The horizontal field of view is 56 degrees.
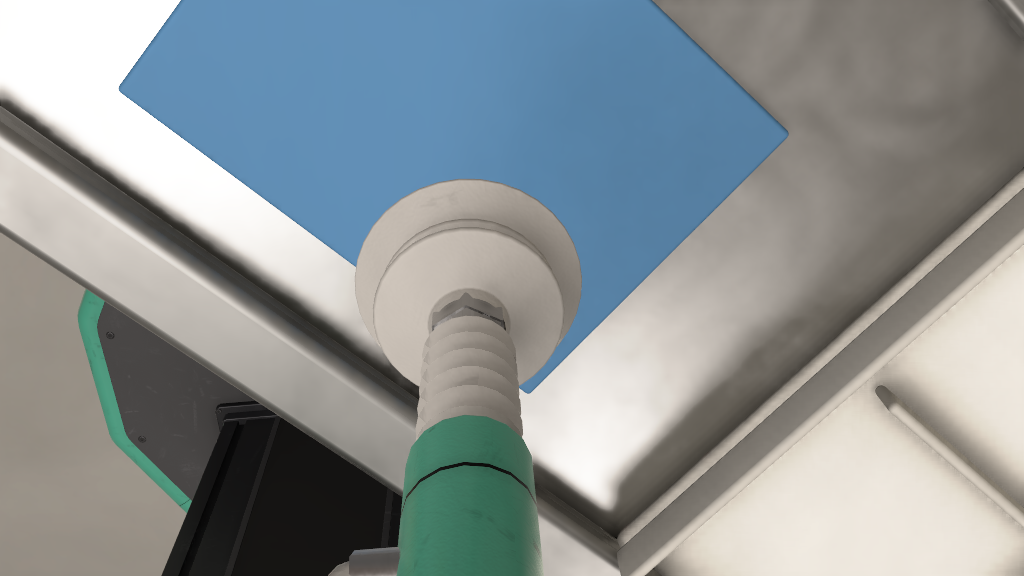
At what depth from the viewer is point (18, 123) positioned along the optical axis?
27.5cm

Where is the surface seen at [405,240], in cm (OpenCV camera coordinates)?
(-2.0, -0.9, 18.2)

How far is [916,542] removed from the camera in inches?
13.82

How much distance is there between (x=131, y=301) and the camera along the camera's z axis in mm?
290

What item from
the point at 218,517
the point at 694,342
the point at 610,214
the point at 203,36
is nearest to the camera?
the point at 203,36

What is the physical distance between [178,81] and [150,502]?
1217mm

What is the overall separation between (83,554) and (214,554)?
71.1 cm

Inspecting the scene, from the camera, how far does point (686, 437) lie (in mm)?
339

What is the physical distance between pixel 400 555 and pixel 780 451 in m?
0.220

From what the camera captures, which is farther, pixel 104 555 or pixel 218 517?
pixel 104 555

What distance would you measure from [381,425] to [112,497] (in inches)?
46.85

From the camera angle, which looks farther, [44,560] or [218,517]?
[44,560]

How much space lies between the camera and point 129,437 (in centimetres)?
102.4

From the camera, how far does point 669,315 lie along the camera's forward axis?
0.318 m

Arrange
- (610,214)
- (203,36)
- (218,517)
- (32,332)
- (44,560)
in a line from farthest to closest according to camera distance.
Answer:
(44,560)
(32,332)
(218,517)
(610,214)
(203,36)

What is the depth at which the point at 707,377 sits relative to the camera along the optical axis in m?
0.329

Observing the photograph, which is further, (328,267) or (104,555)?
(104,555)

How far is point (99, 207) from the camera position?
0.912ft

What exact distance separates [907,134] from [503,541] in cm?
23.6

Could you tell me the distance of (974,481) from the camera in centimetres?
32.3

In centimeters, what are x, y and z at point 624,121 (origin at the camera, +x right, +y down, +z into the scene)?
(3.4, -5.0, 28.7)

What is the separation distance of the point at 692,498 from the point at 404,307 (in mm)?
187

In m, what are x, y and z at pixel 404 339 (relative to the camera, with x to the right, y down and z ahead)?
(-0.020, 0.010, 0.178)
